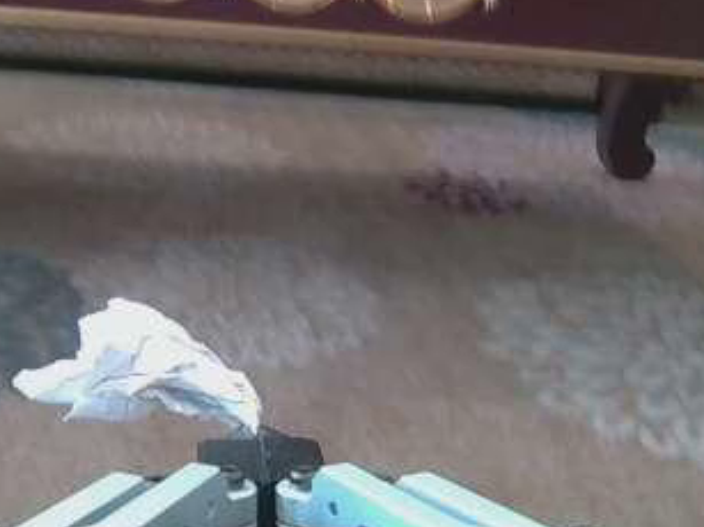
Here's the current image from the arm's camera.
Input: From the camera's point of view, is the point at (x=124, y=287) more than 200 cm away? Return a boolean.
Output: false
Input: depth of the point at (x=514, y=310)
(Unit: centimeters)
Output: 105.8 cm or so.
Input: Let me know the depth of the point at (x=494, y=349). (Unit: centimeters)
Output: Looks like 95.8 cm.
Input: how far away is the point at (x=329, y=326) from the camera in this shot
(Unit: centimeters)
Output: I'd estimate 95.2 cm.
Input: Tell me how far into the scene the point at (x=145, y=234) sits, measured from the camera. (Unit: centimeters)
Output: 110.7 cm.
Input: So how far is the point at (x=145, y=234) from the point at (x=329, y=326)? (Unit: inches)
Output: 11.7 in or so.
